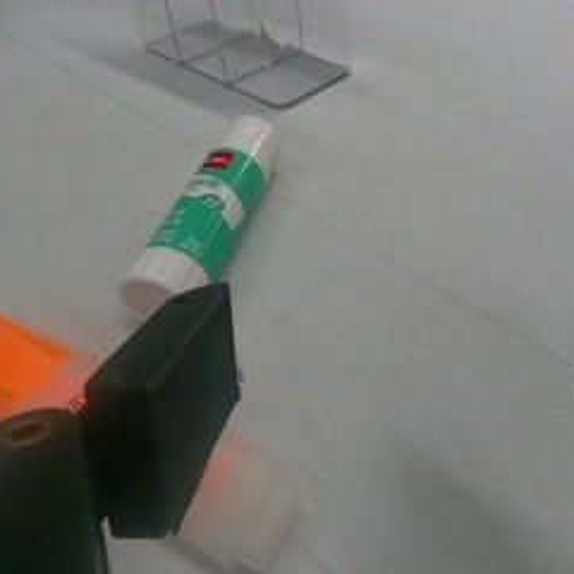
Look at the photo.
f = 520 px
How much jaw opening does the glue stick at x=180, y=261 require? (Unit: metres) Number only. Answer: 0.023
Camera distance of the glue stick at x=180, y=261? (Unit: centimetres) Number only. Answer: 16.3
